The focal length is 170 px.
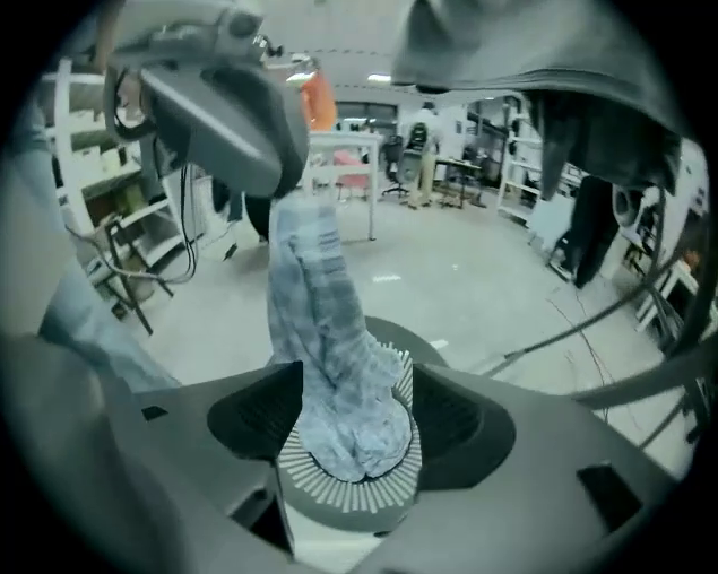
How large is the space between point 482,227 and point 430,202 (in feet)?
3.65

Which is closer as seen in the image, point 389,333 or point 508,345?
point 389,333

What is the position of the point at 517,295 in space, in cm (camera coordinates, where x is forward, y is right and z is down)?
(84.1, 99.1, 5.9)

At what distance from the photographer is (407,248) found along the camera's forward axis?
51.00 inches

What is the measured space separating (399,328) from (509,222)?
3.40m

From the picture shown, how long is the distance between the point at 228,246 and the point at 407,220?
1.94m

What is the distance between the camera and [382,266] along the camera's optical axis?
42.78 inches

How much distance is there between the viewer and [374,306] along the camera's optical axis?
0.80 meters

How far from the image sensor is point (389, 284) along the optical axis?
938 mm

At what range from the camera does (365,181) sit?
260.1 centimetres

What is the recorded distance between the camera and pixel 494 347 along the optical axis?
1.945 feet

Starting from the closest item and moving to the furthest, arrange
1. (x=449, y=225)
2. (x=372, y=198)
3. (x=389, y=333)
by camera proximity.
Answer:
(x=389, y=333), (x=372, y=198), (x=449, y=225)

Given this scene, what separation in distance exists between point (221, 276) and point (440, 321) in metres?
1.42

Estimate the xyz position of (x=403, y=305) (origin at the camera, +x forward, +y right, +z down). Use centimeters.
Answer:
(80.3, 21.2, 9.0)

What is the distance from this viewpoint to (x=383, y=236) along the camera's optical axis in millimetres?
1474

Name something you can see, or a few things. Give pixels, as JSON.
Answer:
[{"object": "garment", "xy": [325, 324]}, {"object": "basket", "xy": [398, 470]}]

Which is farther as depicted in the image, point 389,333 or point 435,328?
point 435,328

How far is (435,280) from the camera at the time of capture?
0.96 m
